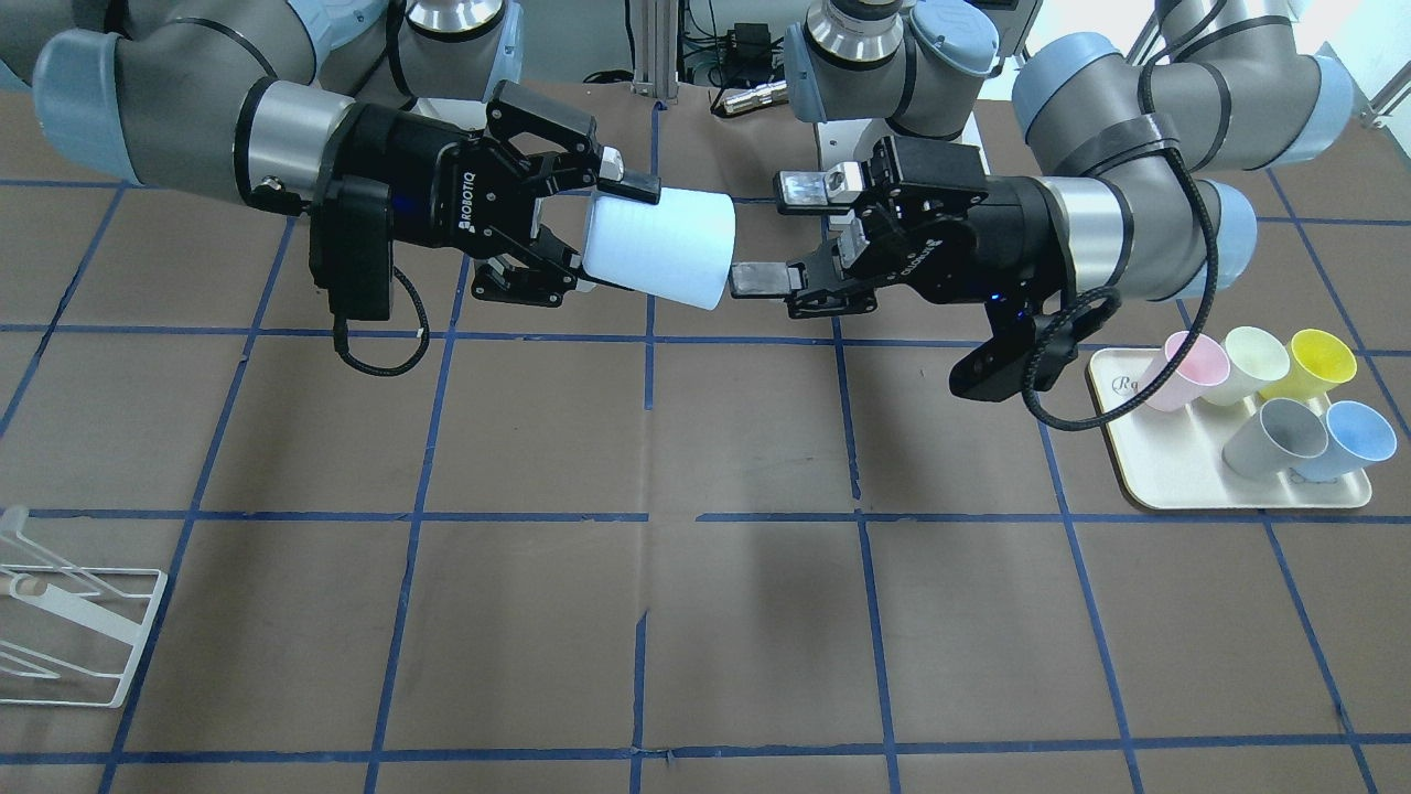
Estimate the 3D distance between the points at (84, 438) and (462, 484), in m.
0.430
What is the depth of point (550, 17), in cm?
233.0
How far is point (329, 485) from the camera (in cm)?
85.8
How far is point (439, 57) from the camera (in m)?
0.906
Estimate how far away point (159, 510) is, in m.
0.830
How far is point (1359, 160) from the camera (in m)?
1.181
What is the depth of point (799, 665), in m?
0.778
